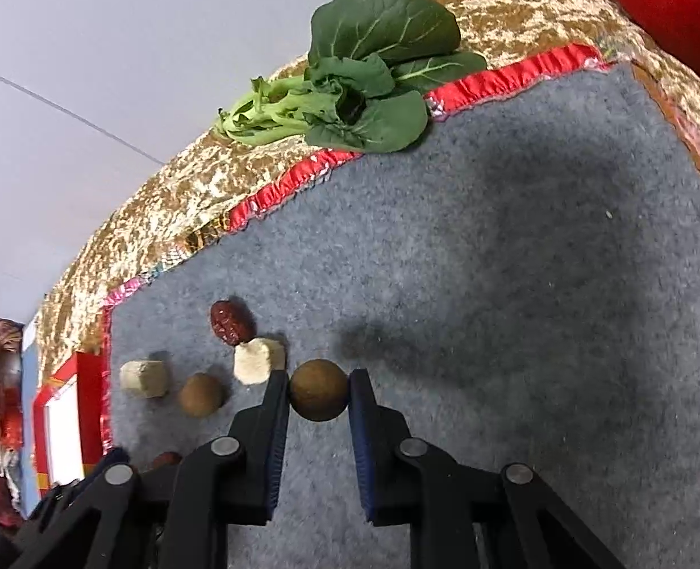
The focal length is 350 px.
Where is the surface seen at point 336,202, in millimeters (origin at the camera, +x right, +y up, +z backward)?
(-6, 42, -178)

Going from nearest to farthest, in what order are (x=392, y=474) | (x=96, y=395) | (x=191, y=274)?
1. (x=392, y=474)
2. (x=191, y=274)
3. (x=96, y=395)

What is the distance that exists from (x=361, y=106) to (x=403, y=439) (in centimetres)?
16.0

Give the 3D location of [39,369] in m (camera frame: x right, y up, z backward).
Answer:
(-0.552, -0.150, -0.429)

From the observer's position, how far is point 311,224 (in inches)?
7.21

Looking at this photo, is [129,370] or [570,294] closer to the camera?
[570,294]

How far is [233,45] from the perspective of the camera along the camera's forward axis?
0.223 meters

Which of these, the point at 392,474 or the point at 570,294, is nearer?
the point at 392,474

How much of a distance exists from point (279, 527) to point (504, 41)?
1.000 ft

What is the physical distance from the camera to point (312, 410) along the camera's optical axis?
107 millimetres

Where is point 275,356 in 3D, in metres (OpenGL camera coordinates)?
(-0.036, -0.036, -0.169)

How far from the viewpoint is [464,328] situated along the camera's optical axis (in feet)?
0.448

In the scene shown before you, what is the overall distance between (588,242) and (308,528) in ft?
0.592

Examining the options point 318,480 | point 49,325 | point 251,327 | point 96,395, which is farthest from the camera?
point 49,325

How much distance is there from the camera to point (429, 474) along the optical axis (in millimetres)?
66

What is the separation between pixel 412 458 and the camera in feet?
0.237

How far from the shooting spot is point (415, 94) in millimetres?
152

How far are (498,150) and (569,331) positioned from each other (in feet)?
0.270

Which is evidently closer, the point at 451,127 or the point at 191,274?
the point at 451,127

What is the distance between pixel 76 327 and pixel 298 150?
1.158 ft

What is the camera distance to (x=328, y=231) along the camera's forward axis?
0.177 m

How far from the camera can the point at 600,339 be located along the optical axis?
109 millimetres

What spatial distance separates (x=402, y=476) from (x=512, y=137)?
14.1 cm
